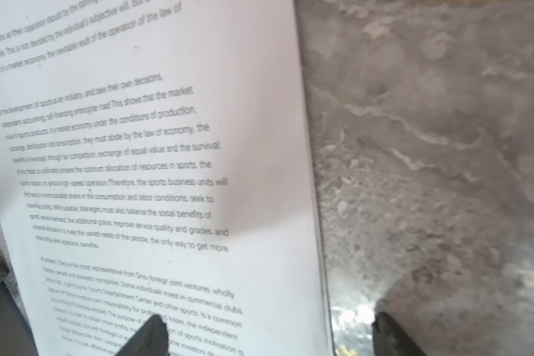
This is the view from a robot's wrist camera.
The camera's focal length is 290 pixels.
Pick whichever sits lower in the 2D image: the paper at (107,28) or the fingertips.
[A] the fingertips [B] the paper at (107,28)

[A]

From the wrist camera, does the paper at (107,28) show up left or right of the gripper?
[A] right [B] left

[B]

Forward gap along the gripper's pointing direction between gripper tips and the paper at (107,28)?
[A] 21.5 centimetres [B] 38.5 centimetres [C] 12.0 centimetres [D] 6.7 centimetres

[D]

